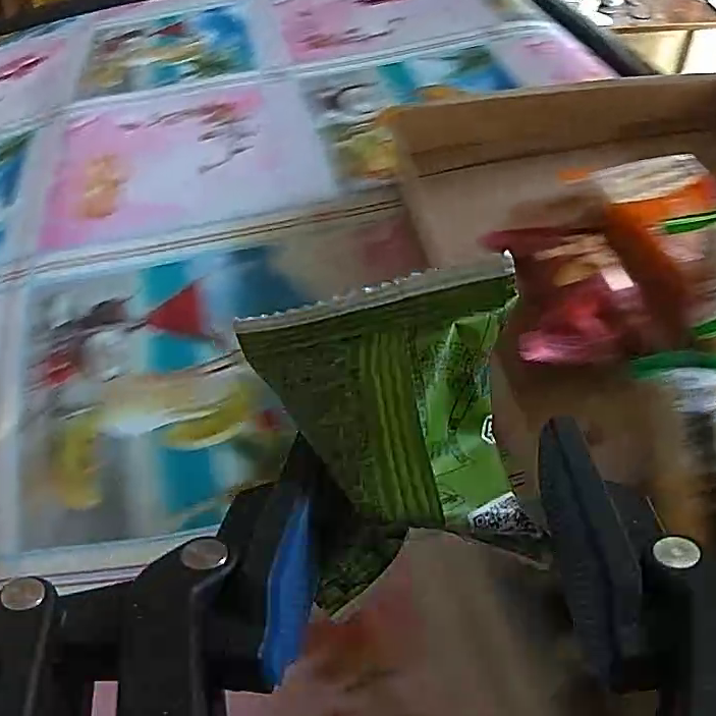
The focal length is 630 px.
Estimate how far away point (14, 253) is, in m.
0.251
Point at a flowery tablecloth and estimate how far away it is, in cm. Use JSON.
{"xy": [160, 186], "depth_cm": 29.2}
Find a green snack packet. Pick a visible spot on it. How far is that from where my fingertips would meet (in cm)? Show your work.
Where the fingertips would meet: pixel (438, 432), depth ≈ 13.1 cm
Green snack packet: pixel (384, 397), depth ≈ 10.0 cm
Forward = object depth - fingertip depth = 10.0 - 13.1 = -3.1 cm
Right of the fingertips ≈ -0.9 cm
Down from the fingertips ≈ -1.4 cm
Distance = √(forward² + right² + down²) = √((-3.1)² + (-0.9)² + (-1.4)²) = 3.5 cm
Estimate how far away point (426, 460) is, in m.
0.096
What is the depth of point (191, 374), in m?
0.218
